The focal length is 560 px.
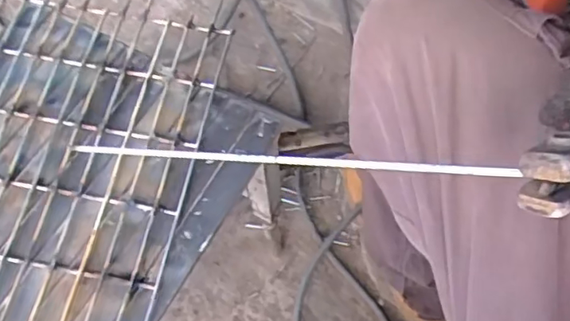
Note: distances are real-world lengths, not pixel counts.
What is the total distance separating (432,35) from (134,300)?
269mm

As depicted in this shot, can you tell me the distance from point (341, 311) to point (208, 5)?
1.861 feet

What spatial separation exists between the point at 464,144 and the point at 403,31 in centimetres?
8.5

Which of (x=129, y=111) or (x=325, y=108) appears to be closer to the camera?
(x=129, y=111)

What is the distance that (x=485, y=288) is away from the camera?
1.043 ft

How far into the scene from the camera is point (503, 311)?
1.007 feet

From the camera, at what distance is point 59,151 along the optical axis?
0.436 metres

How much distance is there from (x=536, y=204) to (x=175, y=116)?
28.9 centimetres

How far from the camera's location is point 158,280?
39.2 centimetres

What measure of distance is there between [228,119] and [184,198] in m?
0.073

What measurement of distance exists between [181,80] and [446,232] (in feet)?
0.790

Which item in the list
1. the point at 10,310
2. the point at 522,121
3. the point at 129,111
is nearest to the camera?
the point at 522,121

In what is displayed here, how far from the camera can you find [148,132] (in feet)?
1.437

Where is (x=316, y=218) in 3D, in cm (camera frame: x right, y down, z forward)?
(4.6, 8.6, 82.1)

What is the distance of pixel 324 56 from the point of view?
2.965 ft

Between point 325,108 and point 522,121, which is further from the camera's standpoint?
point 325,108

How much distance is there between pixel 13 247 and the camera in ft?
1.319

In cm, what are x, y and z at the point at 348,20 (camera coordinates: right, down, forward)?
(10.1, -22.4, 88.9)

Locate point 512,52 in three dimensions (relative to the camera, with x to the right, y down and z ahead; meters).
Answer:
(0.145, -0.069, 0.354)

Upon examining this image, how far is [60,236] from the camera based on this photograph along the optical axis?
0.405 metres

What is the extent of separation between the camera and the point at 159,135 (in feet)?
1.426

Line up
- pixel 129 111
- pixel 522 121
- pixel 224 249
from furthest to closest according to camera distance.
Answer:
pixel 224 249 > pixel 129 111 > pixel 522 121
